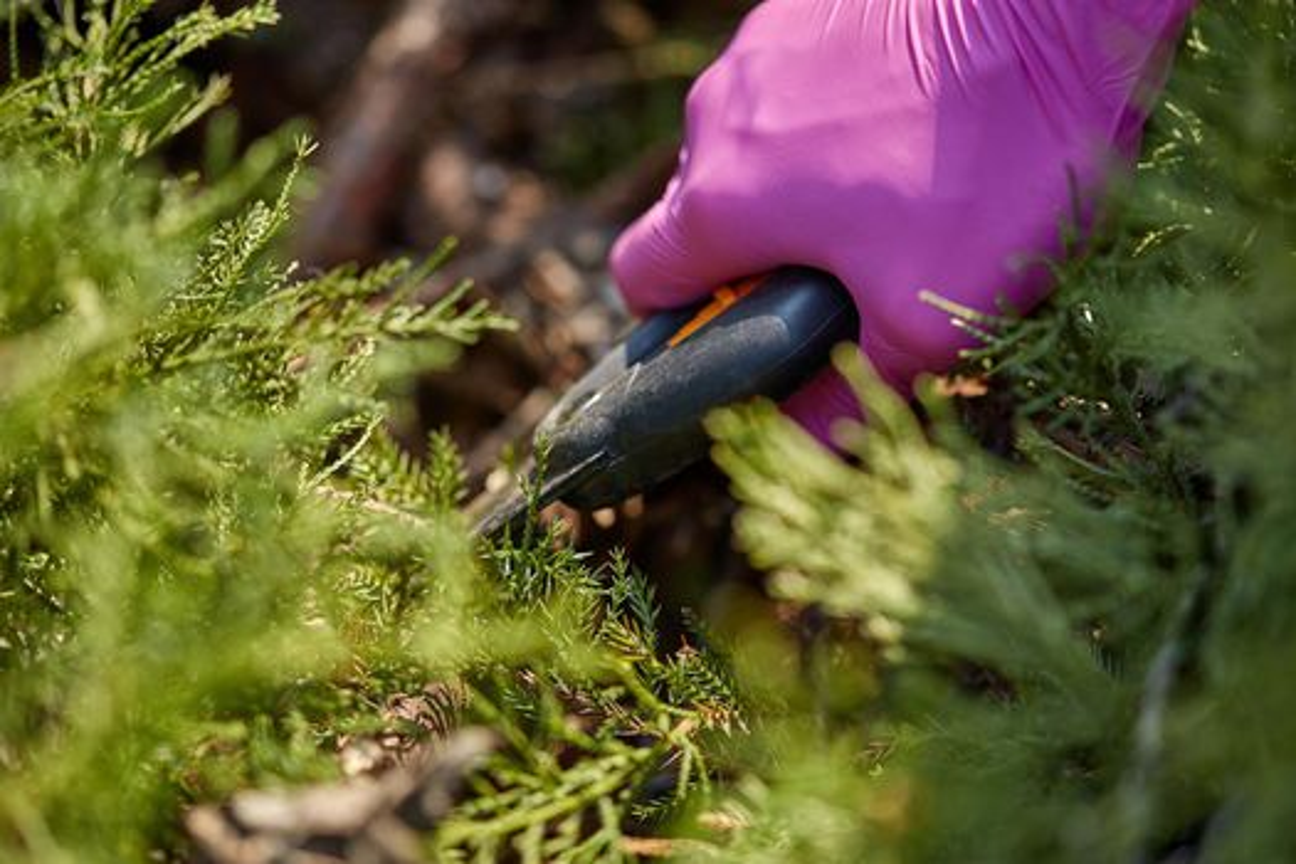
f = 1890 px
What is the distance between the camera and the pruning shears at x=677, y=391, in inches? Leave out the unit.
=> 17.5
